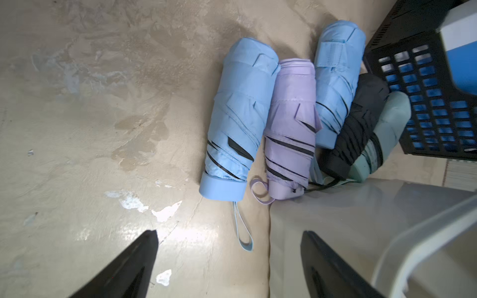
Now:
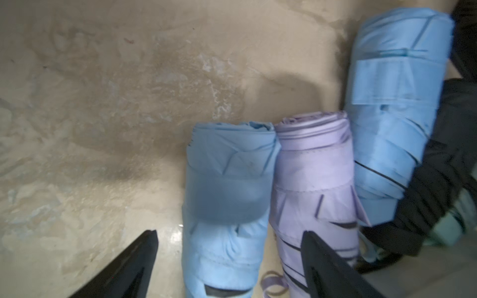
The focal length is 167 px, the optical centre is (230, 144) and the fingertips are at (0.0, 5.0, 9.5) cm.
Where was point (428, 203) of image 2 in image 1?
[352, 141]
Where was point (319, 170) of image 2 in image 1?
[299, 88]
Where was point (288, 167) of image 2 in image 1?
[282, 85]
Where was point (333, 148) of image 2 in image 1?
[307, 76]
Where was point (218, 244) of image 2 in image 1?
[242, 111]
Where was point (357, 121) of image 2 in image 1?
[318, 78]
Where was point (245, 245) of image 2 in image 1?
[256, 119]
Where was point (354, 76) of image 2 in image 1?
[319, 51]
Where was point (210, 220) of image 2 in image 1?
[239, 94]
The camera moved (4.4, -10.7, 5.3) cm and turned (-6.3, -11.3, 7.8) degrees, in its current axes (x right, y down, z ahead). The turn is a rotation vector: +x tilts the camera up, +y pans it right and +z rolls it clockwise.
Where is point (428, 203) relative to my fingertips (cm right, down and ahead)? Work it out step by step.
Match in image 1: (352, 141)
Lens distortion: small
Without the rotation = (352, 141) rotated by (6.3, 11.3, -7.8) degrees = (411, 97)
Disparity in y = 97 - 203 = -106 px
Pixels from centre = 97 - 144 = -47 px
Depth = (focal length * move down - pixels from centre * move ahead) / disparity = (167 * (-10.7) - (-47) * 5.3) / (-106) = (-1786.9 - (-249.1)) / (-106) = -1537.8 / (-106) = 14.5 cm
Right of the camera: about 17.2 cm
Down from the camera: about 4.8 cm
From the fingertips = (right, down, depth) - fingertips = (17.2, 4.8, 14.5) - (0.0, 5.0, 9.5) = (17.2, -0.2, 5.0) cm
Between the fingers? no
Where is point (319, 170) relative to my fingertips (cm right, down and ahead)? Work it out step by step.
Match in image 1: (299, 88)
Lens distortion: small
Without the rotation = (299, 88) rotated by (6.3, 11.3, -7.8) degrees = (335, 46)
Disparity in y = 46 - 170 = -124 px
Pixels from centre = 46 - 144 = -98 px
Depth = (focal length * move down - pixels from centre * move ahead) / disparity = (167 * (-10.7) - (-98) * 5.3) / (-124) = (-1786.9 - (-519.4)) / (-124) = -1267.5 / (-124) = 10.2 cm
Right of the camera = (x - centre x) * depth / focal length = (319 - 230) * 10.2 / 167 = 5.4 cm
Down from the camera = (y - centre y) * depth / focal length = (170 - 144) * 10.2 / 167 = 1.6 cm
From the fingertips = (right, down, depth) - fingertips = (5.4, 1.6, 10.2) - (0.0, 5.0, 9.5) = (5.4, -3.4, 0.7) cm
Between the fingers? no
